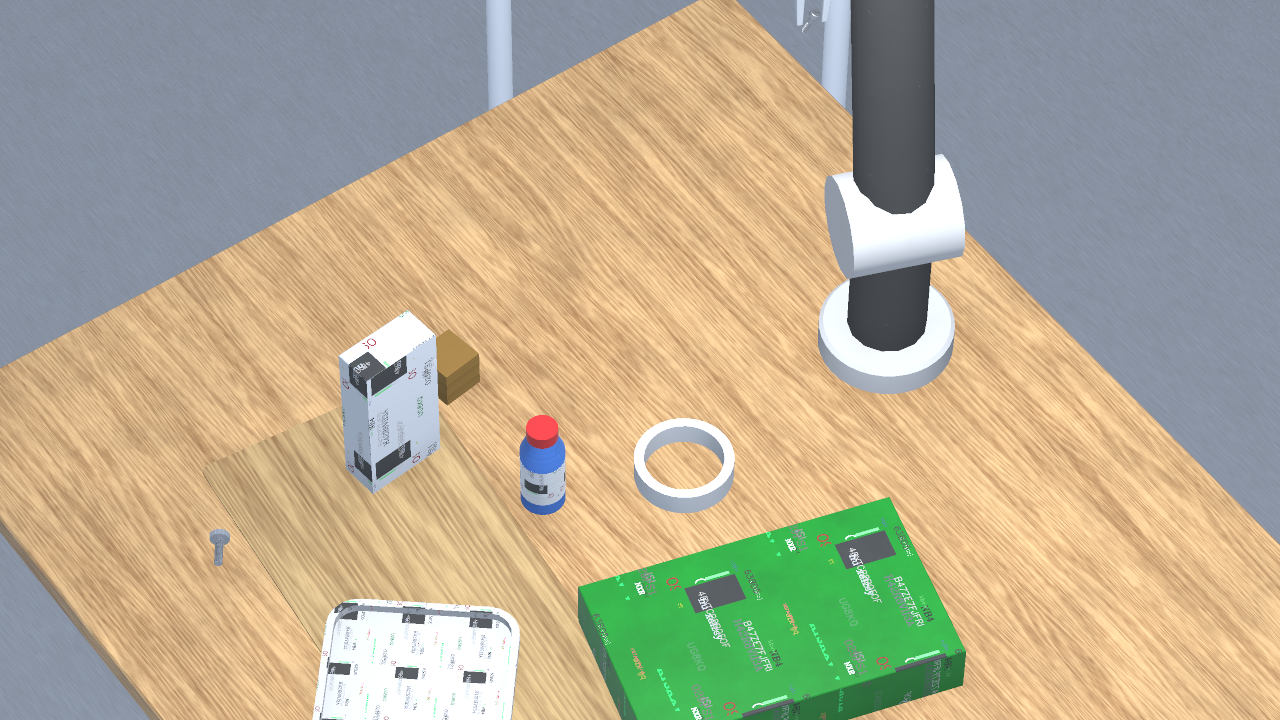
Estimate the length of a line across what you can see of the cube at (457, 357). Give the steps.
Physical size ≈ 5.7 cm
Edge pixels: (457, 336), (459, 396)
Size in the image = √((459 − 457)² + (396 − 336)²) = 60 px
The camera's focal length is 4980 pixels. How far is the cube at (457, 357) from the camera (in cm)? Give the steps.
Depth = focal length × physical size / size in the image = 4980 × 5.7 / 60 = 473.1 cm
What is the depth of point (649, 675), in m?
4.497
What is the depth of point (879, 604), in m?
4.549
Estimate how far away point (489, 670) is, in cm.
456.3
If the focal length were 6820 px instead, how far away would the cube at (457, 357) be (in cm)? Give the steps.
Depth = focal length × physical size / size in the image = 6820 × 5.7 / 60 = 647.9 cm
